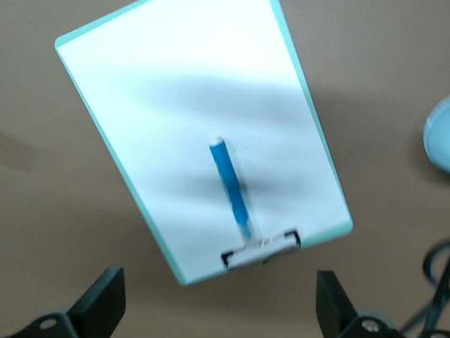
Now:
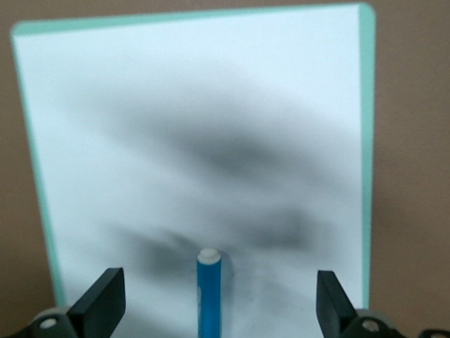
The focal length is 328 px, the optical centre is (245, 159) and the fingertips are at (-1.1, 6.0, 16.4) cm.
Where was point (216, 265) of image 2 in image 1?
[222, 145]
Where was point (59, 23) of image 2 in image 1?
[79, 30]
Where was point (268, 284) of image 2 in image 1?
[258, 148]
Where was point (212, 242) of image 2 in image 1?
[214, 133]
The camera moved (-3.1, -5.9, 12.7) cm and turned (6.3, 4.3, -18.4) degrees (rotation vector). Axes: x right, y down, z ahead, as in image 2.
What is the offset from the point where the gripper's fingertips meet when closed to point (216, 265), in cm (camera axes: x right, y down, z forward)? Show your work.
Match in image 1: (222, 145)
Lens distortion: small
Without the rotation = (222, 145) rotated by (-6.3, -4.3, 18.4) degrees = (197, 170)
Parallax in y = 170 − 265 = -95 px
Pixels from centre = 170 − 159 = 11 px
Depth = (focal length × move down − pixels from centre × move ahead) / parallax = (328 × (-5.9) − 11 × 12.7) / (-95) = (-1935.2 − 139.7) / (-95) = -2074.9 / (-95) = 21.8 cm
Right of the camera = (x − centre x) × depth / focal length = (216 − 245) × 21.8 / 328 = -1.9 cm
Down from the camera = (y − centre y) × depth / focal length = (265 − 159) × 21.8 / 328 = 7.0 cm
Offset = (right, down, depth) − fingertips = (-1.9, 7.0, 21.8) − (-1.1, 6.0, 16.4) = (-0.8, 1.0, 5.4) cm
Between the fingers? no
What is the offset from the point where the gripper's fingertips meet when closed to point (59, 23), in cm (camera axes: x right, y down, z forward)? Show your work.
Match in image 1: (79, 30)
Lens distortion: small
Without the rotation = (79, 30) rotated by (-6.3, -4.3, 18.4) degrees = (100, 17)
Parallax in x = 100 − 59 = 41 px
Pixels from centre = 100 − 245 = -145 px
Depth = (focal length × move right − pixels from centre × move ahead) / parallax = (328 × (-3.1) − (-145) × 12.7) / 41 = (-1016.8 − (-1841.5)) / 41 = 824.7 / 41 = 20.1 cm
Right of the camera ≈ -11.6 cm
Down from the camera ≈ -8.4 cm
Offset = (right, down, depth) − fingertips = (-11.6, -8.4, 20.1) − (-1.1, 6.0, 16.4) = (-10.5, -14.4, 3.7) cm
Between the fingers? no
